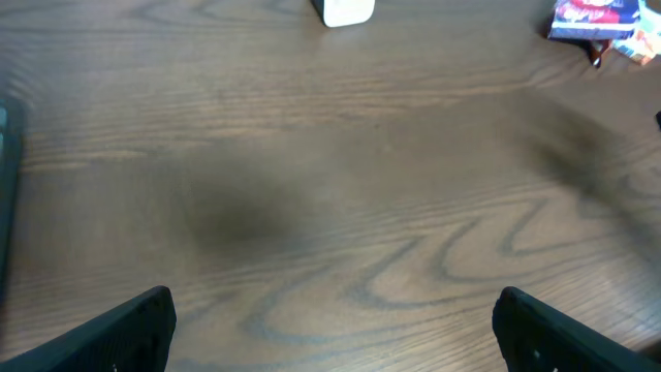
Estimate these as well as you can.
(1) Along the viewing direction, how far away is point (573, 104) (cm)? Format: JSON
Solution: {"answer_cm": 55.1}
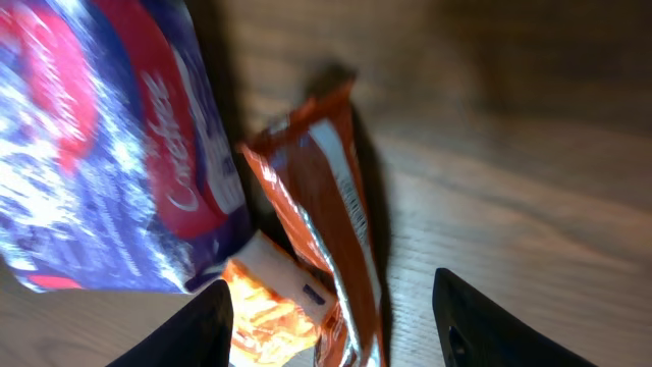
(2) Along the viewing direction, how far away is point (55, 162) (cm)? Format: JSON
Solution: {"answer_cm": 11.9}
